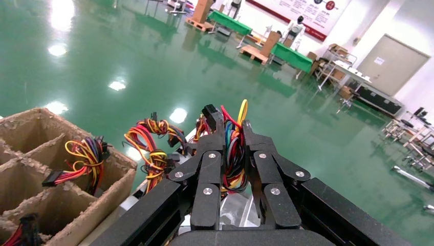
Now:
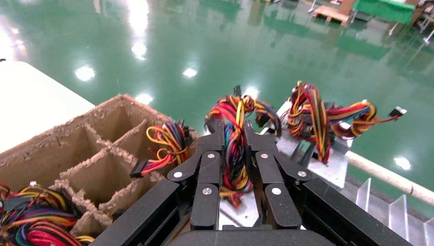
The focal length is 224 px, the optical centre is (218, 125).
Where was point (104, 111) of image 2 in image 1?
[16, 122]
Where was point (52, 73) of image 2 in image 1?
out of view
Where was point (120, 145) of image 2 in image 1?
[32, 156]
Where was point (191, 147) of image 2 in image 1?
[108, 161]
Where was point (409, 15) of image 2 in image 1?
[309, 66]
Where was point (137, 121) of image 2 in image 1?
[54, 134]
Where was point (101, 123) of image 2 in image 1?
[11, 134]
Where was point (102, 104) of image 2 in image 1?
[16, 115]
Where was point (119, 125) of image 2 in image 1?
[32, 137]
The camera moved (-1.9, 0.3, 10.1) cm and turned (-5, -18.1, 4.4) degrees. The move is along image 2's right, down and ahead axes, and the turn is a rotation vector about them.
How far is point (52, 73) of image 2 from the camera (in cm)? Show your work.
Same point in image 1: out of view, so can't triangulate
Depth by eye ≈ 204.8 cm
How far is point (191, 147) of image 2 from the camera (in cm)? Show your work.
Same point in image 1: (108, 161)
Lens distortion: small
With the camera's turn undone = (108, 161) rotated by (5, 18.1, -4.4) degrees = (189, 144)
Disparity in y = 144 − 147 = -3 px, too small to triangulate
Depth by eye ≈ 42.1 cm
